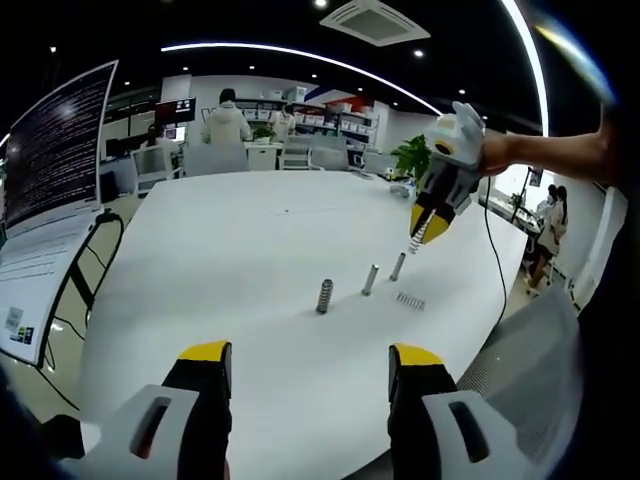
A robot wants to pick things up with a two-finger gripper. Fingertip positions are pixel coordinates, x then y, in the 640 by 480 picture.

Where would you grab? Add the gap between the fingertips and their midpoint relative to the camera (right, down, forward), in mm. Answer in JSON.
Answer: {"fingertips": [[309, 298], [339, 297]], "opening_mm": 44, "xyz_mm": [14, 68, 292]}

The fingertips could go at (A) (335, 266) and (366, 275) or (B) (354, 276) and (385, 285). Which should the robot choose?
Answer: B

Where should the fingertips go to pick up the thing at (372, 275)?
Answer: [[355, 280], [383, 282]]

